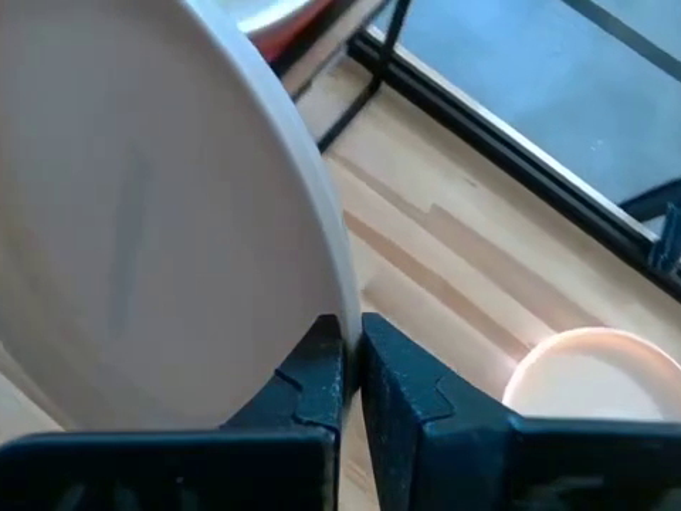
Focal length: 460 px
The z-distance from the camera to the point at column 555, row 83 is 1571 millimetres.
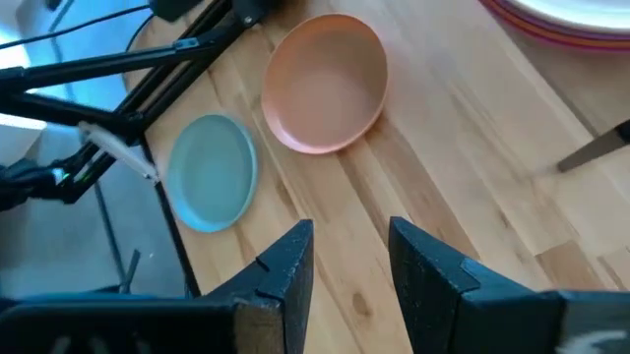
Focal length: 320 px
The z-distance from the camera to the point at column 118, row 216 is 2029 millimetres.
